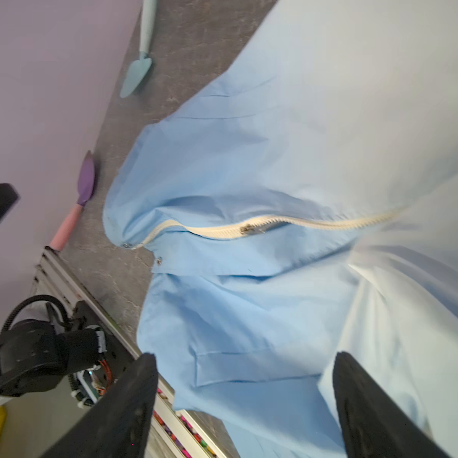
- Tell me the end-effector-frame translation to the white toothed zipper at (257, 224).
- The hand-frame displacement from the fingertips to the white toothed zipper at (257, 224) is 0.016 metres right, 0.035 metres down and 0.173 metres forward.
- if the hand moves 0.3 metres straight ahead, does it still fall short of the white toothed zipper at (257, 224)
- no
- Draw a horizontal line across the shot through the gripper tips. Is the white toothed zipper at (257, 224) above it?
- Yes.
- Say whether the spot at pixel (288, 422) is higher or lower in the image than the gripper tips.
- The spot at pixel (288, 422) is lower in the image.
